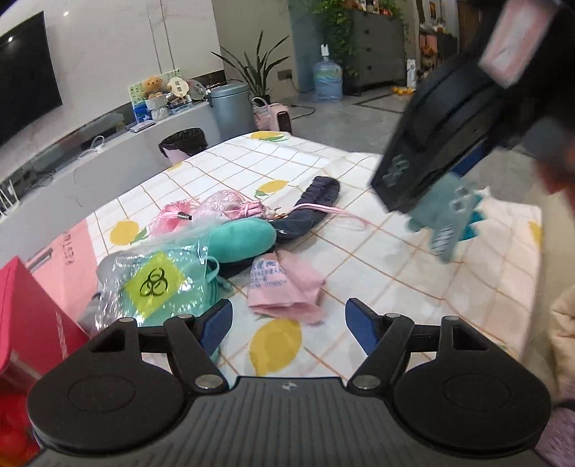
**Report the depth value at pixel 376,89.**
around 264.8 cm

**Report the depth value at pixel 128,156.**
around 129.6 cm

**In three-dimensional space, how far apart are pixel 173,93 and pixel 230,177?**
around 150.0 cm

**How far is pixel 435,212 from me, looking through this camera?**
around 16.5 cm

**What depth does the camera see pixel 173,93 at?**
around 143.9 cm

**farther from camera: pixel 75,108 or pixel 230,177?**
pixel 75,108

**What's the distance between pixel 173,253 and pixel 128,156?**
around 145.2 cm

